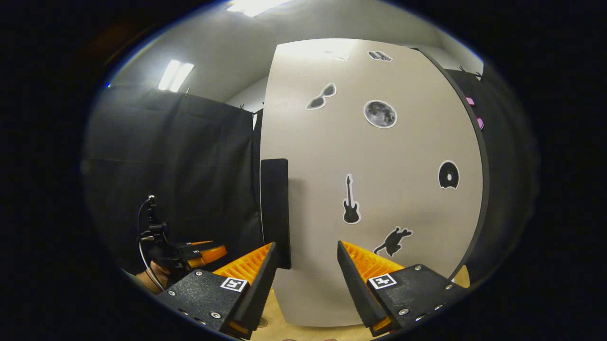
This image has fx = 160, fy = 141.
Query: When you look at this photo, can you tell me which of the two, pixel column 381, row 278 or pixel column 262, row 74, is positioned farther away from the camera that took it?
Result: Measured from the camera, the farther of pixel column 381, row 278 and pixel column 262, row 74 is pixel column 262, row 74.
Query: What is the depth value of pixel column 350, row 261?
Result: As far as I can tell, pixel column 350, row 261 is 0.10 m from the camera.
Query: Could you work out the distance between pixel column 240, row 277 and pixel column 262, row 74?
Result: The segment joining pixel column 240, row 277 and pixel column 262, row 74 has a length of 2.78 m.
